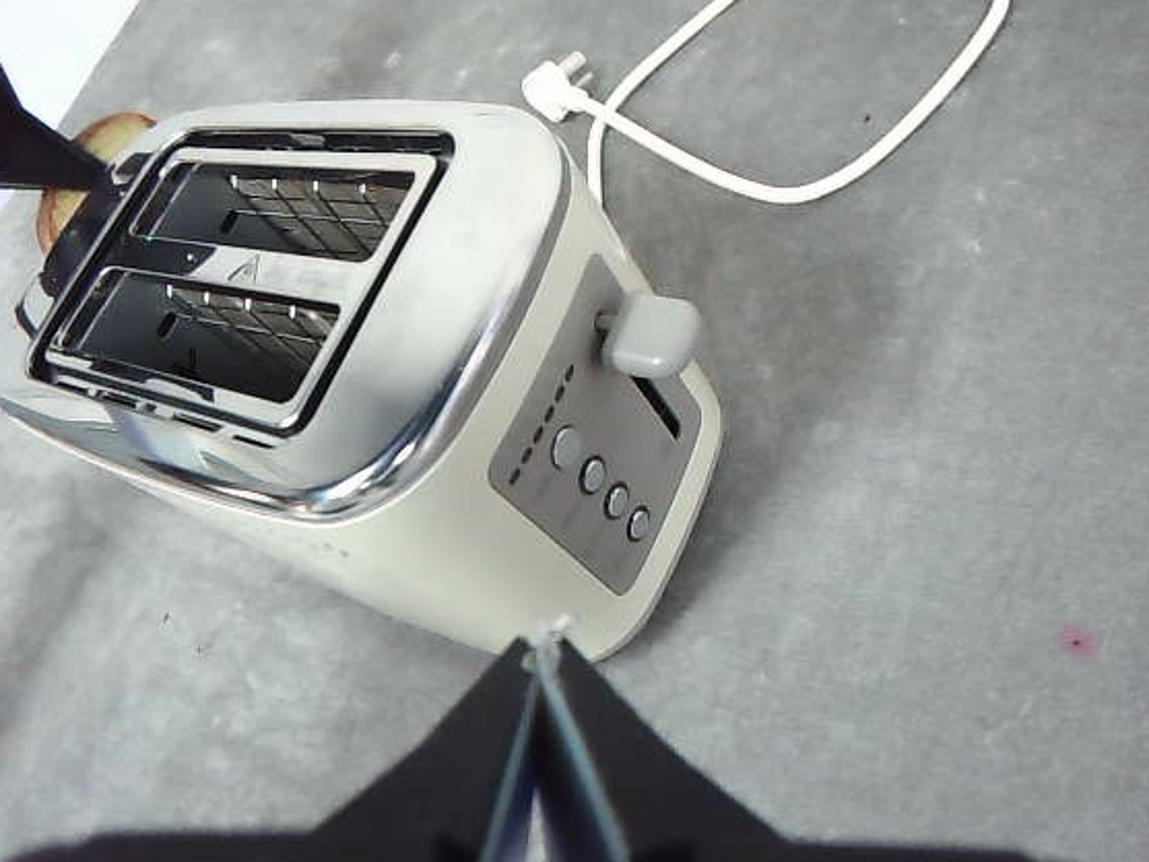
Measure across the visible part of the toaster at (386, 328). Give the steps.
Real size ~ 28.6 cm
Opposite edges: (104, 183), (704, 492)
Size in pixels = sqrt((704 - 104)**2 + (492 - 183)**2) = 675 px
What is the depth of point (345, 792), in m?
0.431
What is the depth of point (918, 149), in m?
0.444
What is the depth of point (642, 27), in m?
0.578
